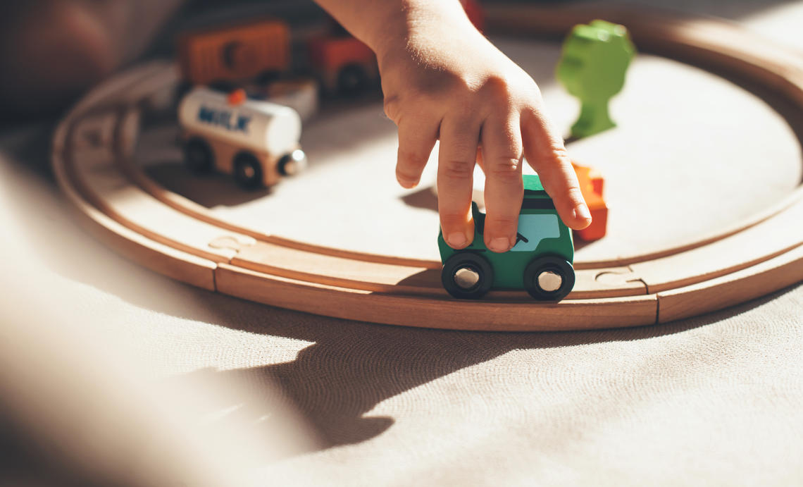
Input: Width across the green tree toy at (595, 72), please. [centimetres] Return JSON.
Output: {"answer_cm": 4}
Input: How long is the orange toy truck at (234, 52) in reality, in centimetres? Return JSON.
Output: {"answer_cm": 7}
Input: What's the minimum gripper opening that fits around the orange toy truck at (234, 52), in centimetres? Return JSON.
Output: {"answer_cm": 4}
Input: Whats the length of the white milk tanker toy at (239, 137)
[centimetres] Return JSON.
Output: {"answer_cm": 7}
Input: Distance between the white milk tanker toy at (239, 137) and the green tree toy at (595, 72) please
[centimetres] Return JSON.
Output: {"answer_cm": 21}
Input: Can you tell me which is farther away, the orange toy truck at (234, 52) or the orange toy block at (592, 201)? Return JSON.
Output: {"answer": "orange toy truck"}
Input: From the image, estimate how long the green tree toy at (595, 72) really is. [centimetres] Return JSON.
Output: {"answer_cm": 7}
